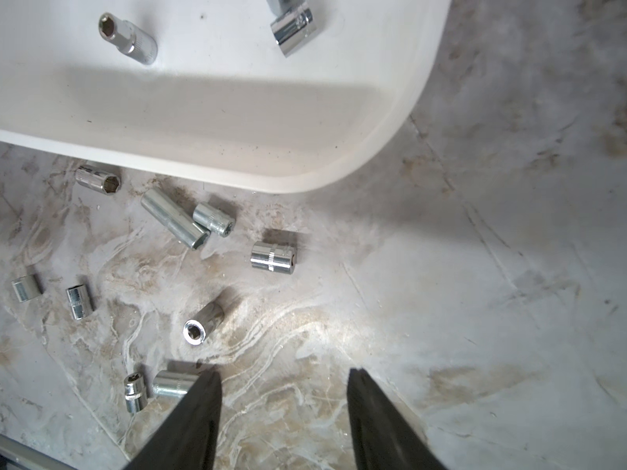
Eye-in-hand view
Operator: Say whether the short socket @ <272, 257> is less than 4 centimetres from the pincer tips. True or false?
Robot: false
